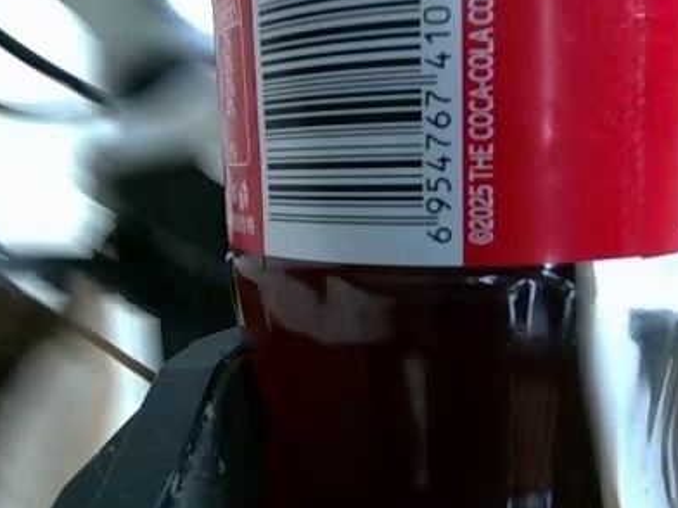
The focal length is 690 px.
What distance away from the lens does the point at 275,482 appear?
0.253 feet

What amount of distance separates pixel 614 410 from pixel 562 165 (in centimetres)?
2.6

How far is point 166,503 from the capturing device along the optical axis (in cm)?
6.2

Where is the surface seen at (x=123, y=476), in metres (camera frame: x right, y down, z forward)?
(-0.020, 0.021, 0.065)

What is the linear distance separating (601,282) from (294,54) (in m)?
0.035

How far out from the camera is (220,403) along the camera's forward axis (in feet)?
0.242

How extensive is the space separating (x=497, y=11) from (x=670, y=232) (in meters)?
0.027

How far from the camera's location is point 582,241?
0.198 feet

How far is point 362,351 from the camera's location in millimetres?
65

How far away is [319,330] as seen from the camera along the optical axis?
0.222 ft

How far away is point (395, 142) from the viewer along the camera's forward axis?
0.060 meters

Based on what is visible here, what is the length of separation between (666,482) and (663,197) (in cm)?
3.2

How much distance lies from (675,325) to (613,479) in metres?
0.017

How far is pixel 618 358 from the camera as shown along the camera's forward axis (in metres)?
0.064

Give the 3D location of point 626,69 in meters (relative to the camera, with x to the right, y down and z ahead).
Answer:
(0.026, -0.016, 0.059)

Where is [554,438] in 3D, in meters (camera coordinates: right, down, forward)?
(0.021, 0.018, 0.065)

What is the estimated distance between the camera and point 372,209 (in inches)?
2.43
